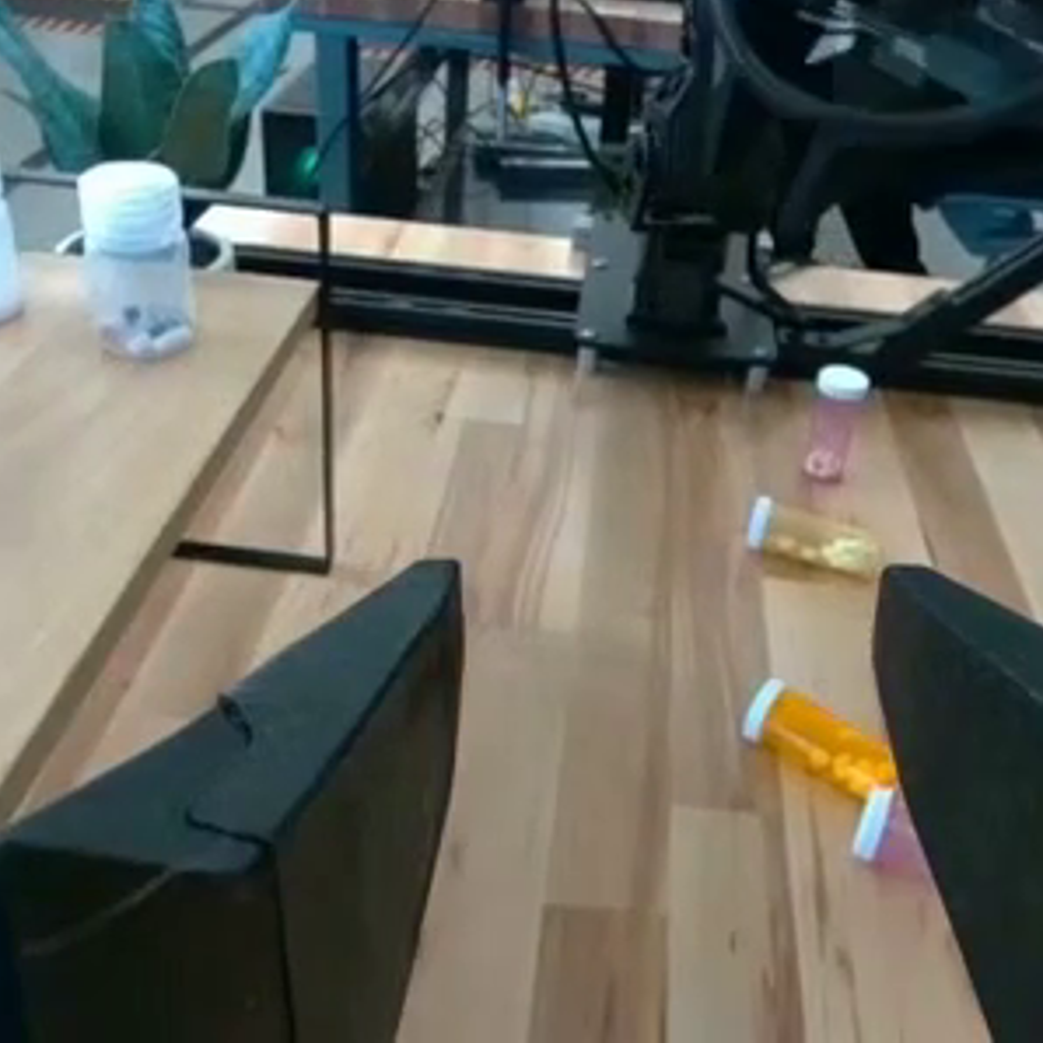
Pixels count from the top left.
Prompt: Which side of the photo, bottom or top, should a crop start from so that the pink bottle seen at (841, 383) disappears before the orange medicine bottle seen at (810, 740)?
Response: top

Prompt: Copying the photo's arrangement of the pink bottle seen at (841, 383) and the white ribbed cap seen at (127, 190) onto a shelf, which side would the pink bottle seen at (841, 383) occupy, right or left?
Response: right

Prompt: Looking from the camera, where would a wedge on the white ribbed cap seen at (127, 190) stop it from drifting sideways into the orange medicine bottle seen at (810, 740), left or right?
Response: right

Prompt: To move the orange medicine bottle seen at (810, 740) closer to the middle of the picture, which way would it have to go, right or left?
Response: left

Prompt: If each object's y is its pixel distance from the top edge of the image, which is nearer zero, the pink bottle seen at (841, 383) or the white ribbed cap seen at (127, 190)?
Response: the white ribbed cap

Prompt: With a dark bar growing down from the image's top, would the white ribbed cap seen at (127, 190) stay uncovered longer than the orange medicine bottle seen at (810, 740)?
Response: no

